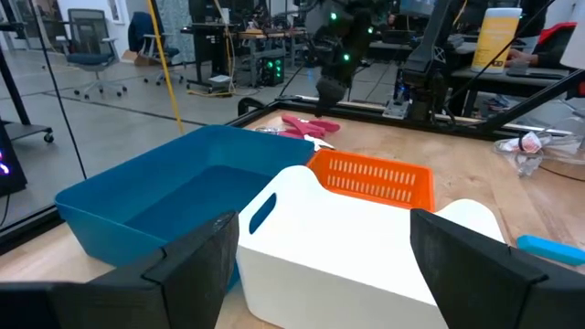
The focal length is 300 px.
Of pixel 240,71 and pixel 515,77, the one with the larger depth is pixel 240,71.
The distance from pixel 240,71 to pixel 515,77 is 369.2 cm.
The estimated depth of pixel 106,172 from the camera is 33.5 cm.
